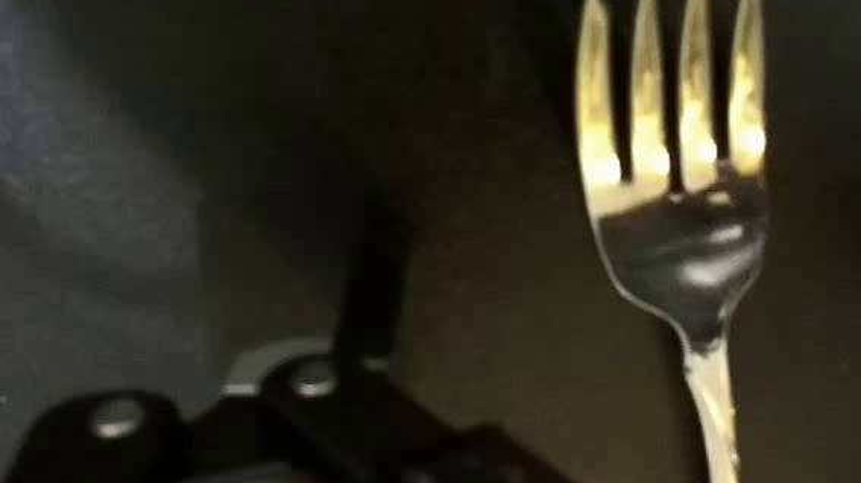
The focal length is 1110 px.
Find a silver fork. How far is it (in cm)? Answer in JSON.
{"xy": [674, 228], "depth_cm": 16.0}
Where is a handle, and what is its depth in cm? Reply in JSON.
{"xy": [709, 380], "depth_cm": 17.1}
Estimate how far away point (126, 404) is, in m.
0.11
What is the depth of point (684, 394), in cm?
17.2
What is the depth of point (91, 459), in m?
0.10
